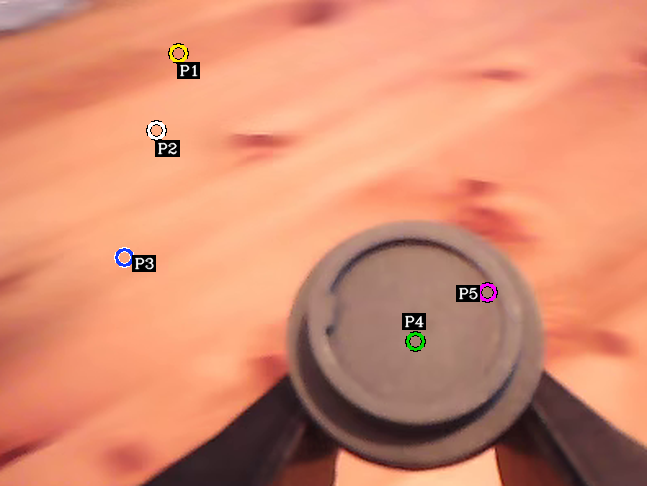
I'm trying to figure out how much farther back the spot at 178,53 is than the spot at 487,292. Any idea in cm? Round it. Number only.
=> 38
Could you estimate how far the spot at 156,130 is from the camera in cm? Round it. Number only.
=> 44
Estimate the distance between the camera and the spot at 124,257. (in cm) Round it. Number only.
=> 37
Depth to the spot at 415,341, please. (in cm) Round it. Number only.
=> 10
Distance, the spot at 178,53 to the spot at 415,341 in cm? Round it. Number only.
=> 42
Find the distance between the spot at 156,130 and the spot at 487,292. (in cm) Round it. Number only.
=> 36
